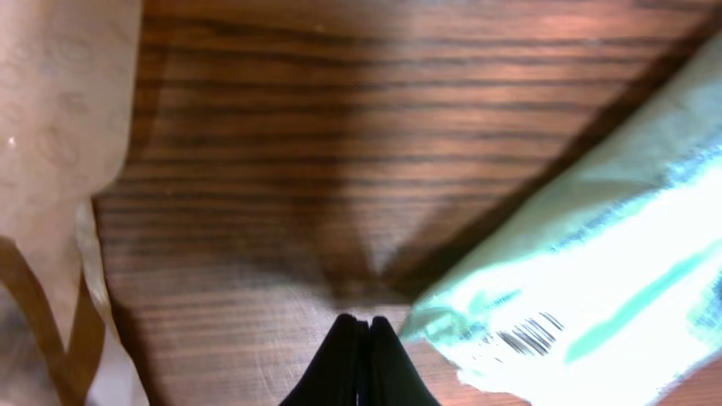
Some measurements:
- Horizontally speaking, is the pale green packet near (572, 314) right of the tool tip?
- Yes.
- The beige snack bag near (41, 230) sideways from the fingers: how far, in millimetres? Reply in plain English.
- The sideways correction needed to align the end effector with the beige snack bag near (41, 230) is 62 millimetres to the left.
